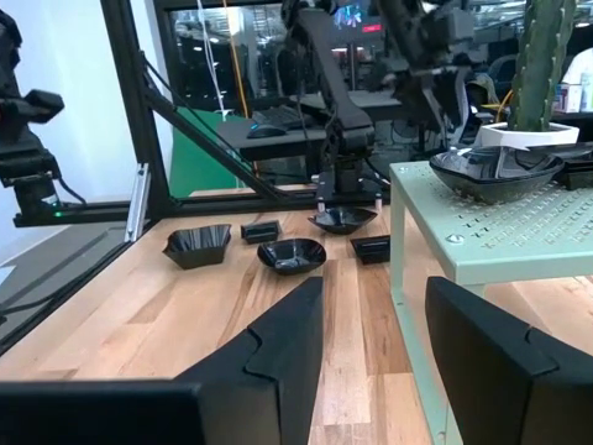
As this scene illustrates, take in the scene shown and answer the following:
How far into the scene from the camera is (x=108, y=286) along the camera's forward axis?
546mm

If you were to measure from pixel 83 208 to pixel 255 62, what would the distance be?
2943mm

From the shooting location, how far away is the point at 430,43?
504 millimetres

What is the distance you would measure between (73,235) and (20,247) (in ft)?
6.89

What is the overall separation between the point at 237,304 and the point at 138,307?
0.387 feet

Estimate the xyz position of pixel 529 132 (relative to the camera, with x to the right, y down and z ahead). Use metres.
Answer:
(0.368, -0.142, 0.602)

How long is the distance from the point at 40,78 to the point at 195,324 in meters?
2.91

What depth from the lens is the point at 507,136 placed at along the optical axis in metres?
0.58

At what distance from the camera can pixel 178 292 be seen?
509 millimetres

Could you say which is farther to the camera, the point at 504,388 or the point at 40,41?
the point at 40,41

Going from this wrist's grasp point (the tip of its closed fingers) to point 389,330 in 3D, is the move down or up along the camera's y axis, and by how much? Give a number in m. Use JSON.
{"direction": "down", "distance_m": 0.086}

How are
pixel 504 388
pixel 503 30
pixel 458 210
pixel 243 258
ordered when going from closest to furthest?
pixel 504 388
pixel 458 210
pixel 243 258
pixel 503 30

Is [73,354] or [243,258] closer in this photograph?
[73,354]

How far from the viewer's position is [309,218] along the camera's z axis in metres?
0.66

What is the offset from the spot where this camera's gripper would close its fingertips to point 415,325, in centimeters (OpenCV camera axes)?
(9.6, 8.2, 27.9)

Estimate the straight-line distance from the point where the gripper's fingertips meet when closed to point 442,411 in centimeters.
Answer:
23.1

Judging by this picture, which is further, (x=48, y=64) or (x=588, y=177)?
(x=48, y=64)

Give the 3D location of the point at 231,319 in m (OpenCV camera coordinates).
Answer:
(-0.068, 0.103, 0.438)

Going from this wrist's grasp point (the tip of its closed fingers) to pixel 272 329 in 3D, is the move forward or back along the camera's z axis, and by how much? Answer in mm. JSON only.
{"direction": "back", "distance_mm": 32}

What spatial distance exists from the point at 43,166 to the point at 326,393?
28.74 inches

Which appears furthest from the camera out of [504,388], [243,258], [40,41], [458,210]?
[40,41]

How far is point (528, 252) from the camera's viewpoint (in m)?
0.19

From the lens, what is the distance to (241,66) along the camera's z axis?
3496mm

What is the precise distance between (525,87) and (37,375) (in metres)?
0.71

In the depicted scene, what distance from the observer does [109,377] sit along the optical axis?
373 millimetres

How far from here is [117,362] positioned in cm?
39.3

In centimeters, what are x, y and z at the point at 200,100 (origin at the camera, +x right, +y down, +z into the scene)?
(-82.5, -106.4, 362.7)
